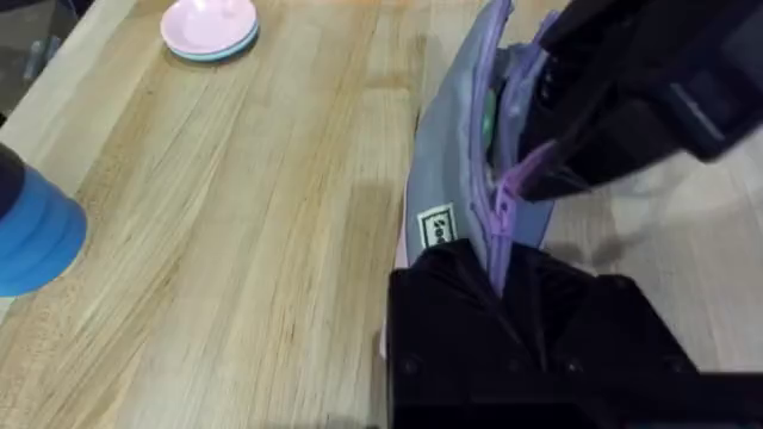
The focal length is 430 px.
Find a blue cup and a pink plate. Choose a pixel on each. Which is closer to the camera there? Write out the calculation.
Blue cup: pixel (36, 227), depth ≈ 24.8 cm
Pink plate: pixel (210, 28), depth ≈ 37.3 cm
Compare the depths: 24.8 < 37.3
Answer: blue cup
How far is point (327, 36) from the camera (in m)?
0.378
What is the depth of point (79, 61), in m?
0.368
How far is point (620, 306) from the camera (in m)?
0.139
